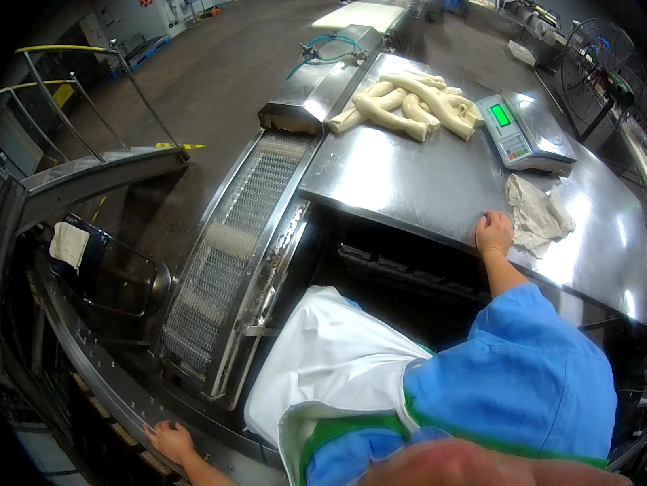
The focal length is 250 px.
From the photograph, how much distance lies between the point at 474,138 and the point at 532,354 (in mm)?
703

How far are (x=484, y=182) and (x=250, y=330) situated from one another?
712 mm

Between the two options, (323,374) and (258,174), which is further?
(258,174)

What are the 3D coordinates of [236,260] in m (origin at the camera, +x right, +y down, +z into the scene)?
(-0.199, 0.038, 0.542)

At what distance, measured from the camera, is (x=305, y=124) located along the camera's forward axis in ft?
2.032

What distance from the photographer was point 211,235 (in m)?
0.576

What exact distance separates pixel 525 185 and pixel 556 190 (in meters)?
0.138

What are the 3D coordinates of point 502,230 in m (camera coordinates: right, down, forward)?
(0.398, -0.028, 0.450)

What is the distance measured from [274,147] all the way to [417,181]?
39.9 cm

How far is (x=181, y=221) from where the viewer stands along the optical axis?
62.92 inches

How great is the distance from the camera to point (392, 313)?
1.242m

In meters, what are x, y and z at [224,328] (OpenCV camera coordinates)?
(-0.217, 0.184, 0.488)

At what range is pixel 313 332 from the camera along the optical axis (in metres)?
0.585

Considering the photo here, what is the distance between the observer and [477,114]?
0.609 metres

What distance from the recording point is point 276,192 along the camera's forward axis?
23.38 inches

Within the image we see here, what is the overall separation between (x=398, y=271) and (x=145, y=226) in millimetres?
1726

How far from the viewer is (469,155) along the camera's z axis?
602 millimetres

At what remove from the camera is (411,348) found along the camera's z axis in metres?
0.469

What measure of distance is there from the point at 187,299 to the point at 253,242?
0.220 m

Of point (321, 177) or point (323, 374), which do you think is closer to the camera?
point (323, 374)
